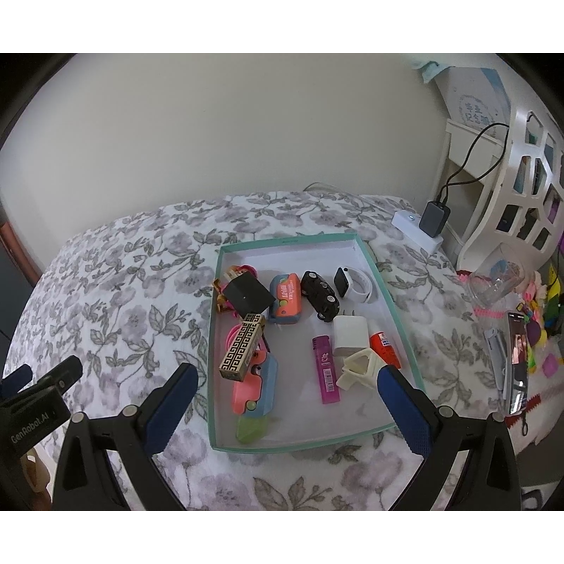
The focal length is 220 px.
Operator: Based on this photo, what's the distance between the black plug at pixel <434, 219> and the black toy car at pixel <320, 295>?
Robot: Roughly 28.6 cm in a straight line.
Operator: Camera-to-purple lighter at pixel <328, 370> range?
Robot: Close to 23.1 cm.
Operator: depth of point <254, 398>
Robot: Approximately 20.0 cm.
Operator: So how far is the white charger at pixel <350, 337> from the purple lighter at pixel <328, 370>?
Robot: I'd say 4.5 cm.
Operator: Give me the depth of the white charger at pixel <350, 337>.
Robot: Roughly 23.8 cm from the viewpoint.
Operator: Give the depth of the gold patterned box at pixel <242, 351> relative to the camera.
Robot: Roughly 19.4 cm.
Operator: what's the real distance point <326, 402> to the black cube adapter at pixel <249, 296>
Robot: Just about 14.7 cm.
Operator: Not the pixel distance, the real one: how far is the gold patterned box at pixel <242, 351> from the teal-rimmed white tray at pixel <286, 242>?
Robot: Roughly 21.6 cm in a straight line.
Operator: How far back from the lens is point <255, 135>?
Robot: Estimated at 41.5 cm.
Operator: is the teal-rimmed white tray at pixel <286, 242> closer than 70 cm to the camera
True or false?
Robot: true
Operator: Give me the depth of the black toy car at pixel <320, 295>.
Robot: The depth is 27.5 cm.
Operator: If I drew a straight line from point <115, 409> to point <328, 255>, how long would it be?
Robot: I get 41.5 cm.
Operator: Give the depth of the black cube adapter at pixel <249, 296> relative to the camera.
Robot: I'd estimate 24.5 cm.
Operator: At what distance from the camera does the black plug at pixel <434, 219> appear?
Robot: Around 32.2 cm.
